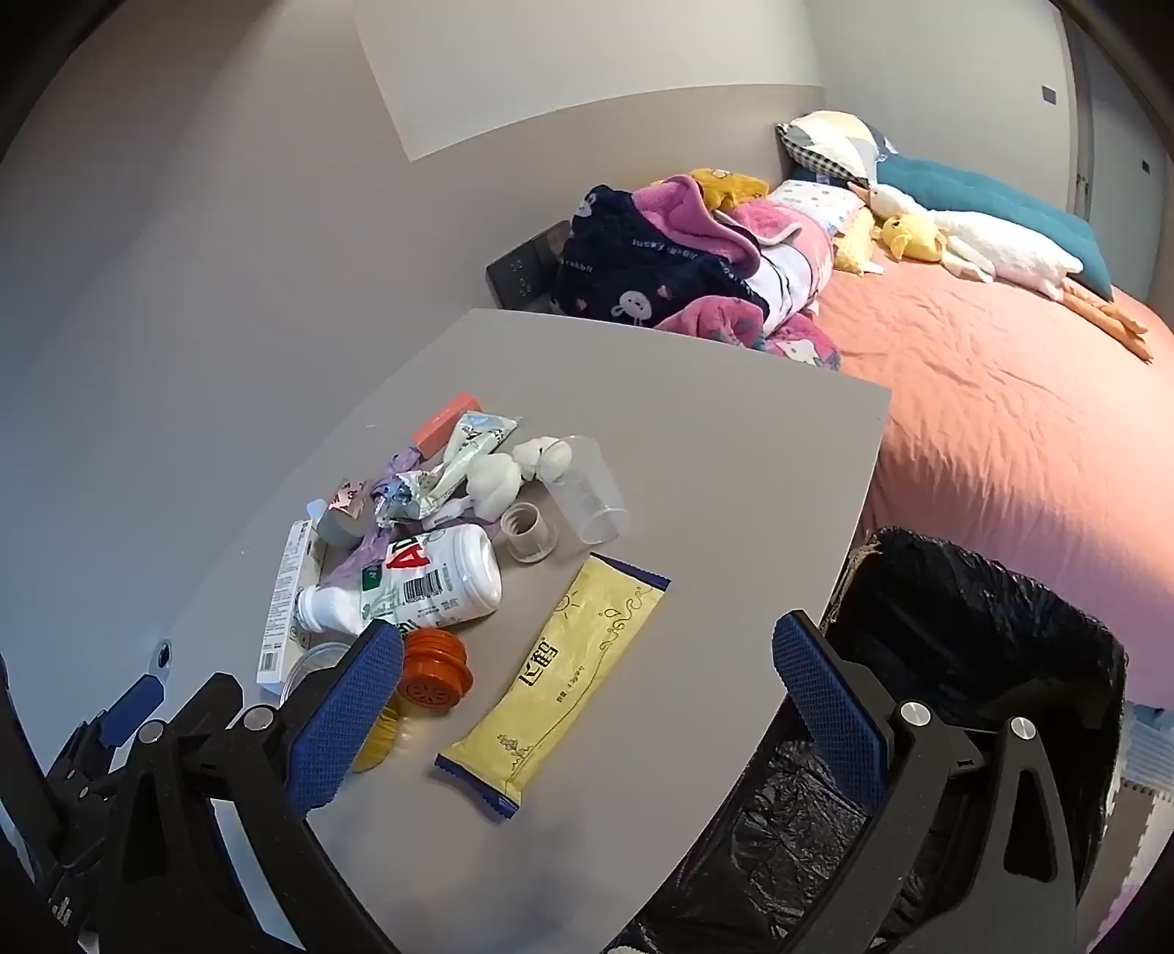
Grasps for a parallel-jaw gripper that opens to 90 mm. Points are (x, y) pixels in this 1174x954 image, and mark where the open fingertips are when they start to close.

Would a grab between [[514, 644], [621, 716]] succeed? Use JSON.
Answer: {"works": true}

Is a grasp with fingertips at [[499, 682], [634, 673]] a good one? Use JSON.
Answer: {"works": false, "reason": "slips"}

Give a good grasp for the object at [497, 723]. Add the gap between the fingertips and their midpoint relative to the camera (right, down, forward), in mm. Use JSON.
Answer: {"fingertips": [[522, 655], [610, 708]], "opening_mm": 57, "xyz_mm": [-13, 95, 215]}

